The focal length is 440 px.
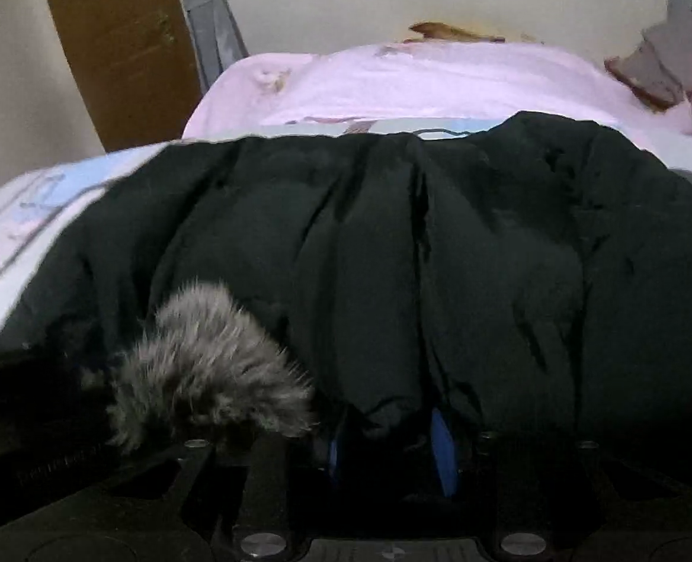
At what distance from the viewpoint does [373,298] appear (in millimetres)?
137

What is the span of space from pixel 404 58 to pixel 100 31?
1869mm

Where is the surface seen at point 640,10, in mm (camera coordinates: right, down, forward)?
(1005, -1000, 1094)

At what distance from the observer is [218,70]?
62.06 inches

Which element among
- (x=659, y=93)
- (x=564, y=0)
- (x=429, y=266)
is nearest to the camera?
(x=429, y=266)

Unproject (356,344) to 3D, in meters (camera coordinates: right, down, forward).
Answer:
(0.003, 0.019, 0.131)

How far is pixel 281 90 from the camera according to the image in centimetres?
85.0

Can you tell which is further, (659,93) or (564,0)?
(564,0)

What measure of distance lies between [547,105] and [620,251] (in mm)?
385

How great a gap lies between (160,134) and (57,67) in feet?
2.619

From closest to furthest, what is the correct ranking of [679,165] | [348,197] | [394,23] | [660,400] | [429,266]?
[660,400] < [429,266] < [348,197] < [679,165] < [394,23]

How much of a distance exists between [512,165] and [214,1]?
1715 mm

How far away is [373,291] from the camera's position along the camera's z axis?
139 mm

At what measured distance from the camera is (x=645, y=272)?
0.404 feet

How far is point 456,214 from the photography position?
14.7 cm

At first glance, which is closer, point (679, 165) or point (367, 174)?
point (367, 174)

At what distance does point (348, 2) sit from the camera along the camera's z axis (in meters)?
1.425

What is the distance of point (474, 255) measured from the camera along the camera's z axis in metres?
0.137

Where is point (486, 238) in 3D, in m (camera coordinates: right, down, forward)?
(0.045, -0.014, 0.138)

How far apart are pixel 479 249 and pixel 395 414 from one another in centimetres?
5.9

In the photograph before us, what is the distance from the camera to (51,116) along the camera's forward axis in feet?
6.023

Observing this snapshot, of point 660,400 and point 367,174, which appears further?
point 367,174

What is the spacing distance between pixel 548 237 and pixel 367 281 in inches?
2.46
